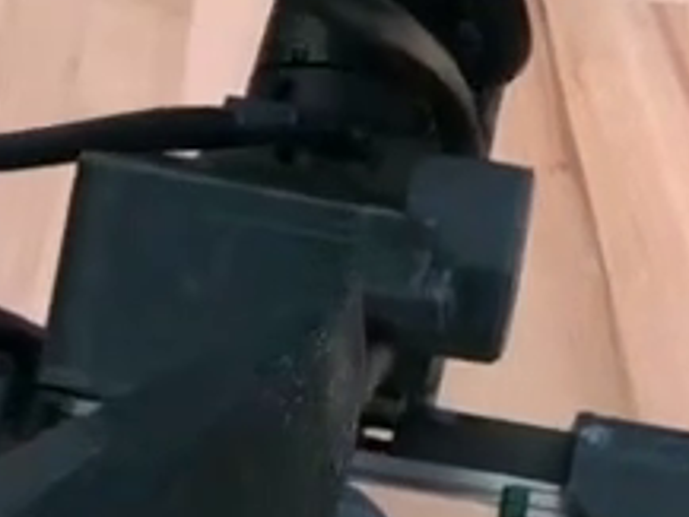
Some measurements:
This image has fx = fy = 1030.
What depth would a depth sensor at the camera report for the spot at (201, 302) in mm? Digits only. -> 161
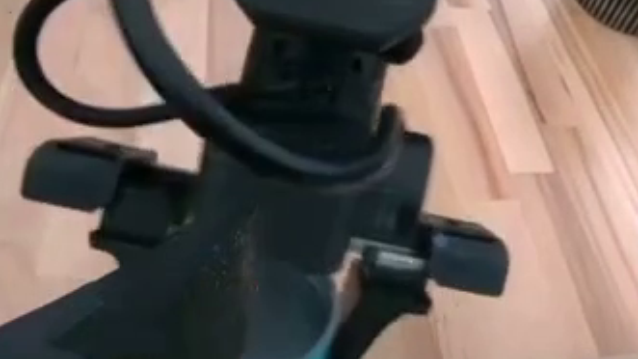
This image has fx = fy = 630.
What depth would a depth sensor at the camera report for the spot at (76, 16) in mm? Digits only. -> 525
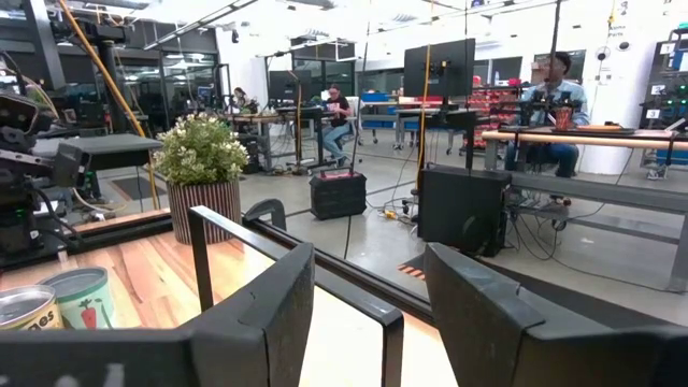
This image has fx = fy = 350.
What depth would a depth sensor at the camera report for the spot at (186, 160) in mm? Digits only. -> 589
